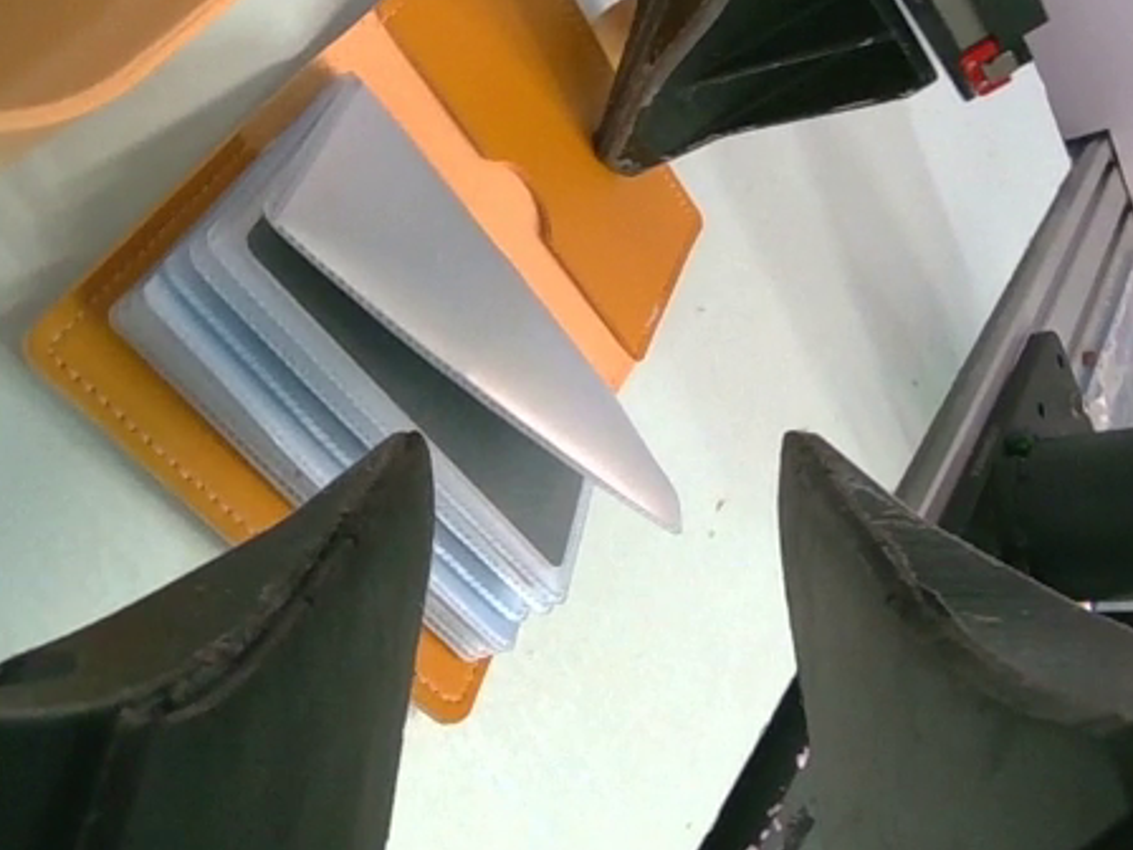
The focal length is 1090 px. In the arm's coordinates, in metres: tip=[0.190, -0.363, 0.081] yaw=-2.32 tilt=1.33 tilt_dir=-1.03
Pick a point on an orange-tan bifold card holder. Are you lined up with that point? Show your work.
Orange-tan bifold card holder: at (479, 59)
Going straight down, the gripper lands at: (294, 514)
Offset right in the picture ≈ 0.028 m
Offset up in the picture ≈ 0.102 m
Picture right, in the arm's axes = (cos(yaw), sin(yaw)) = (cos(-2.32), sin(-2.32)) = (-0.681, -0.732)
Picture up, in the arm's axes = (-sin(yaw), cos(yaw)) = (0.732, -0.681)
Move = offset right × picture right + offset up × picture up = 0.028 × (-0.681, -0.732) + 0.102 × (0.732, -0.681) = (0.056, -0.090) m
Target = tip + move = (0.190, -0.363) + (0.056, -0.090) = (0.246, -0.453) m
Length of the move = √(0.056² + (-0.090)²) = 0.106 m
Lined up (within 0.02 m)? 0.106 ≥ 0.02, so no
